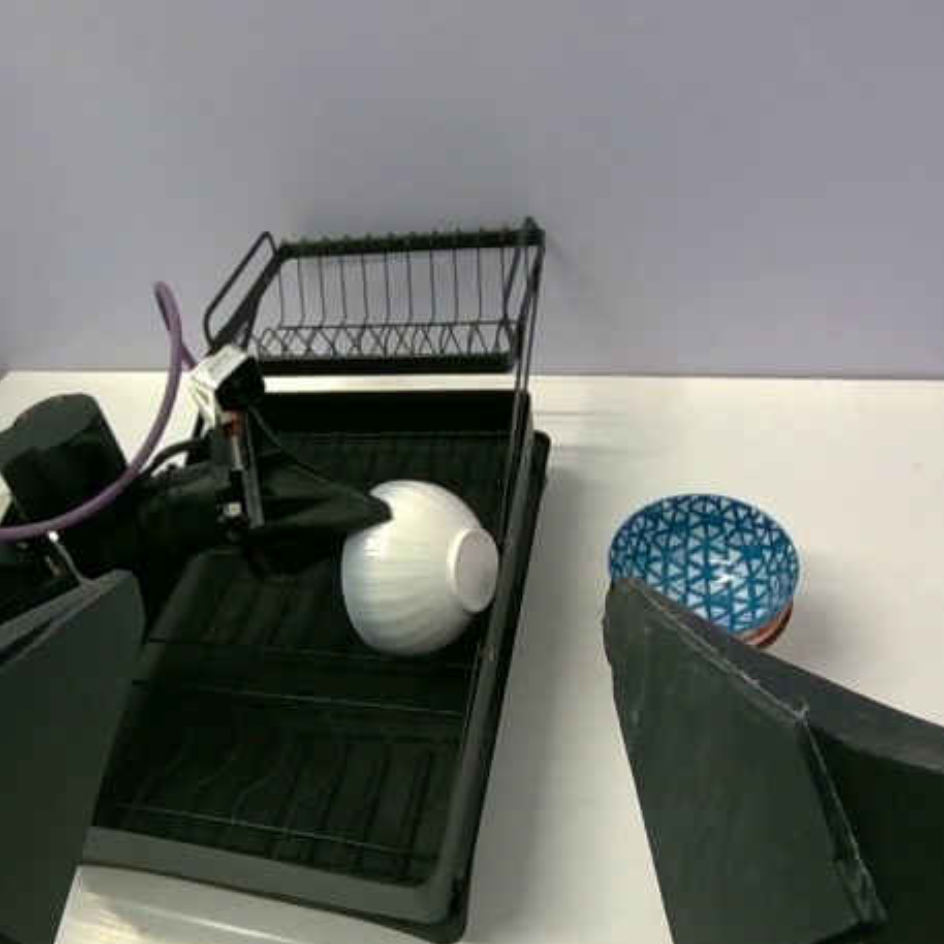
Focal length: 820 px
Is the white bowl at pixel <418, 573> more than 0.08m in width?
yep
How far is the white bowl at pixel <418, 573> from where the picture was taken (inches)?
19.9in
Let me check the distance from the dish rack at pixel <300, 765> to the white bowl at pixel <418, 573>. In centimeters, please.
16.4cm
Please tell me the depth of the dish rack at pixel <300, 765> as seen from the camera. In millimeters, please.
554mm
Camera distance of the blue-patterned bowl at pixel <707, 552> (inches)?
22.8in
